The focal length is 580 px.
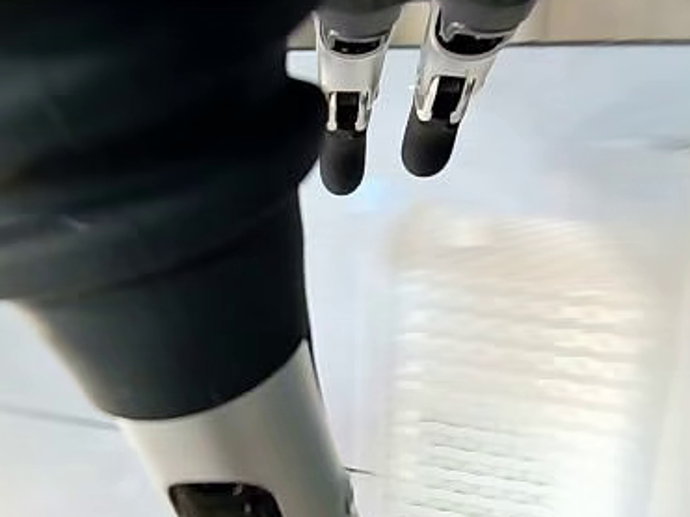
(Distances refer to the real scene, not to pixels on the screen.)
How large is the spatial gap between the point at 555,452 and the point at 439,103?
0.284 meters

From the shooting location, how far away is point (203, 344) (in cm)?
6.7

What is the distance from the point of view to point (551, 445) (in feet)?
1.214

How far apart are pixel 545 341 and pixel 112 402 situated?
333mm

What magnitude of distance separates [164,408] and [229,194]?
0.095 ft

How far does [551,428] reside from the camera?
0.370m

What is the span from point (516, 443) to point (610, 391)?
0.064 meters

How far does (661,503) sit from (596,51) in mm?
254

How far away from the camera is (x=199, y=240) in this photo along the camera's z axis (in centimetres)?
6.1

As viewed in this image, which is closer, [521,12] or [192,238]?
[192,238]

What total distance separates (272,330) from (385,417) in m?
0.334

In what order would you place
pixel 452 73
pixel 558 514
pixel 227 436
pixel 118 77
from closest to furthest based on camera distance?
pixel 118 77
pixel 227 436
pixel 452 73
pixel 558 514

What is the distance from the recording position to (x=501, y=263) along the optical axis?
373 mm

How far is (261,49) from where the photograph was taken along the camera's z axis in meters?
0.063

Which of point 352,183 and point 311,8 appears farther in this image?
point 352,183

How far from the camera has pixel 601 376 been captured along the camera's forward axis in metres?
0.360

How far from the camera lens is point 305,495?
9.5 cm

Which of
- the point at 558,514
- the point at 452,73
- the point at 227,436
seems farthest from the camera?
the point at 558,514

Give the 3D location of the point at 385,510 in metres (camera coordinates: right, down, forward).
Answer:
(0.029, 0.176, 0.398)

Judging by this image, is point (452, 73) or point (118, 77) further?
point (452, 73)

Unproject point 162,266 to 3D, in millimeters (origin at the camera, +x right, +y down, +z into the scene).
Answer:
(-19, 1, 61)

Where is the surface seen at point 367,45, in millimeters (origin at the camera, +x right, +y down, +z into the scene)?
(4, -47, 139)

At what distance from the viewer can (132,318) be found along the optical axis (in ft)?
0.209
